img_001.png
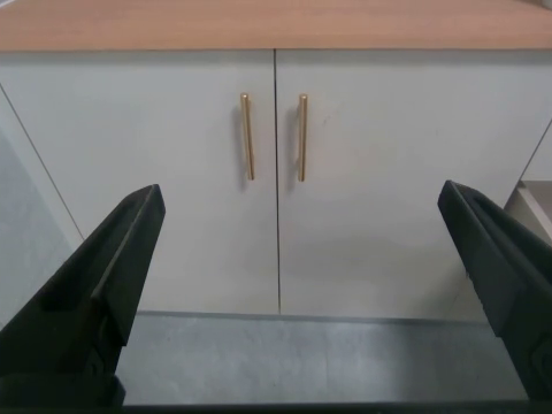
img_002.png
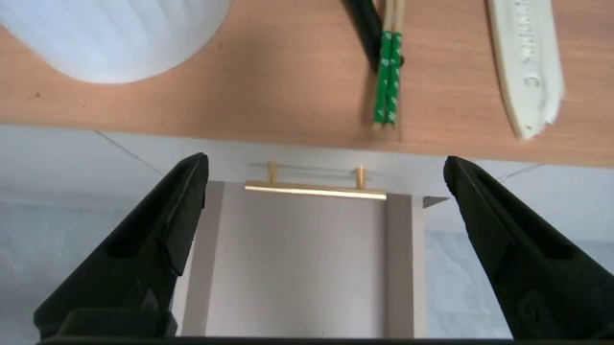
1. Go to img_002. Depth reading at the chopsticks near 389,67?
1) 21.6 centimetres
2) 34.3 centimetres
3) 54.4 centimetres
1
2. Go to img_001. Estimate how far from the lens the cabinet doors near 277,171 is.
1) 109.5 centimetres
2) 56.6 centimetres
2
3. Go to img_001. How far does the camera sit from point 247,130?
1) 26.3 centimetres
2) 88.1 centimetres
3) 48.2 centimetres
3
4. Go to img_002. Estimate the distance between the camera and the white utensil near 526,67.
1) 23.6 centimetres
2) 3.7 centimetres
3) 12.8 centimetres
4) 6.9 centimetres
1
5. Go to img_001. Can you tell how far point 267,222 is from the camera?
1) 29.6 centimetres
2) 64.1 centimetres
2
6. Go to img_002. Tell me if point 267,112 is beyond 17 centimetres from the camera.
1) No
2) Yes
2
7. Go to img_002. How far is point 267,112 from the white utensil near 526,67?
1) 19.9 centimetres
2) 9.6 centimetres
1
